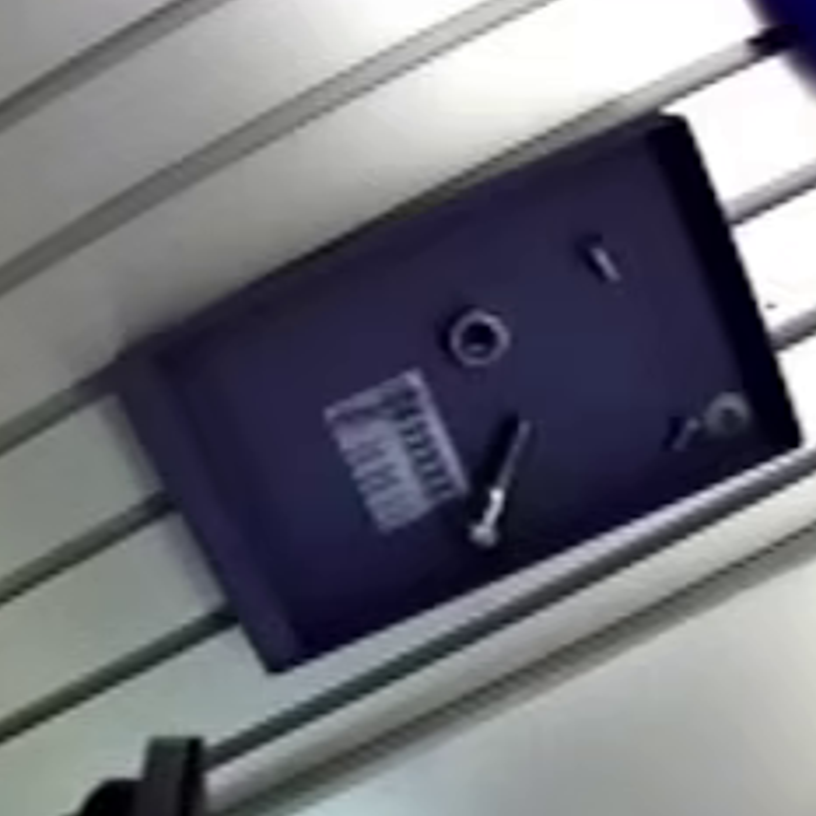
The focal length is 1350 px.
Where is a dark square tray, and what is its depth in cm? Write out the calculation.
Location: (320, 429)
Endpoints: (182, 511), (739, 272)
Apparent span = √((739 − 182)² + (511 − 272)²) = 606 px
True span ≈ 21.0 cm
Depth = focal length × true span ÷ apparent span = 1350 × 21.0 ÷ 606 = 46.8 cm
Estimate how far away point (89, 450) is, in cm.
48.0
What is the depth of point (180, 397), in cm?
46.5
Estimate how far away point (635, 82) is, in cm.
42.5
